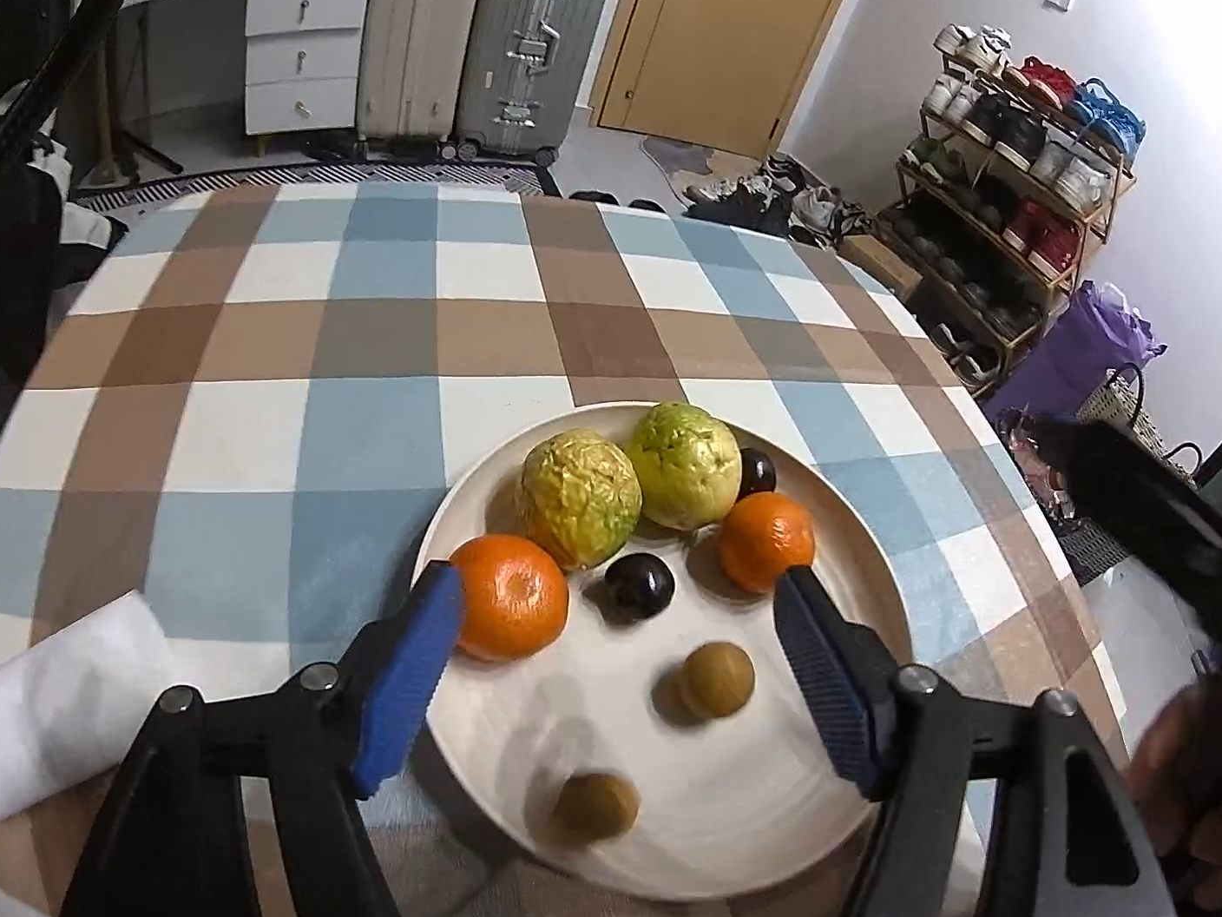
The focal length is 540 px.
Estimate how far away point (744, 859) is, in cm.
14.8
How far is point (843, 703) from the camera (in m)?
0.082
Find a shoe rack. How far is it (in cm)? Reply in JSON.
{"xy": [958, 65], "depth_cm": 133.7}
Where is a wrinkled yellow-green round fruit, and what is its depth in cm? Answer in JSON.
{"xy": [577, 489], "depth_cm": 20.0}
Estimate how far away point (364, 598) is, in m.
0.195
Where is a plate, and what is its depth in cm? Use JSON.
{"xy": [745, 802], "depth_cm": 17.6}
